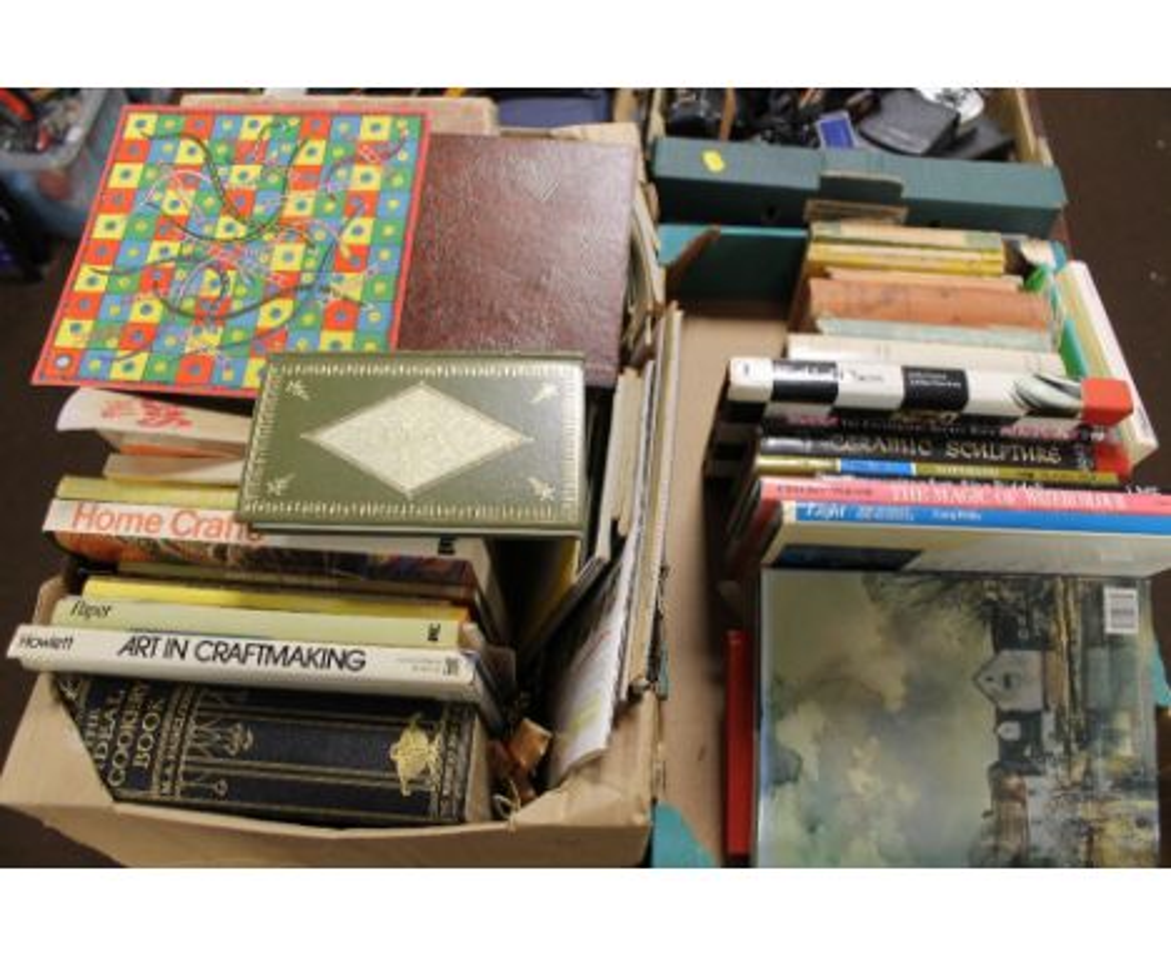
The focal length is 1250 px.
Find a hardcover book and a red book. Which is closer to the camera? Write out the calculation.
Hardcover book: at (263, 664), depth: about 65.5 cm
Red book: at (739, 747), depth: about 83.2 cm
Depths: 65.5 < 83.2
Closer to the camera: hardcover book
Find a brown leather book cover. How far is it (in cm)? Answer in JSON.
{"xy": [521, 249], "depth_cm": 76.1}
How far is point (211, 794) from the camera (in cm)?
67.2
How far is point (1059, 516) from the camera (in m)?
0.719
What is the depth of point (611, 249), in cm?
76.1
